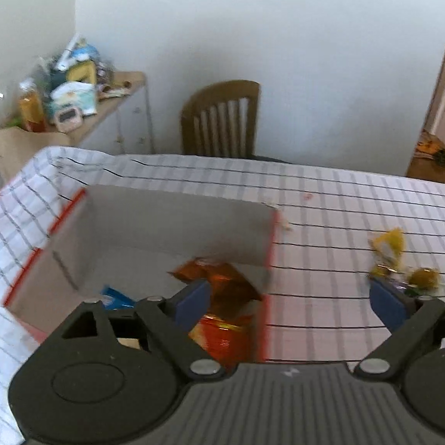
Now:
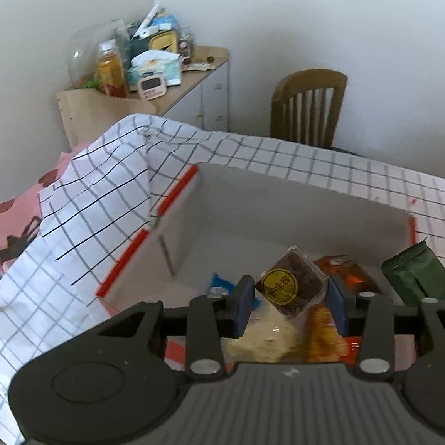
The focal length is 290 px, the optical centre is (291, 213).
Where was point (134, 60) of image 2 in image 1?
[53, 94]
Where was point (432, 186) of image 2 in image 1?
[332, 179]
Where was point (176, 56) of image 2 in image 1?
[91, 86]
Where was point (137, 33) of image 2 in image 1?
[57, 67]
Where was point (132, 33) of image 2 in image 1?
[53, 67]
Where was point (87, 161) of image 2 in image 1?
[11, 196]
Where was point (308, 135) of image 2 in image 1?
[226, 146]
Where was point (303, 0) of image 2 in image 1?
[211, 15]
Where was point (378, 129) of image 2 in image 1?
[297, 132]
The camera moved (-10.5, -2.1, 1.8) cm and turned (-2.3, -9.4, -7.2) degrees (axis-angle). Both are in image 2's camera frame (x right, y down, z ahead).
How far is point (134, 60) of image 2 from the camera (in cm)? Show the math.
Match in image 1: (53, 94)
Lens distortion: too large to triangulate
Depth by eye: about 66.8 cm
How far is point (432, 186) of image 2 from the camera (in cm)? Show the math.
Match in image 1: (332, 179)
Lens distortion: too large to triangulate
Depth by eye: about 56.2 cm
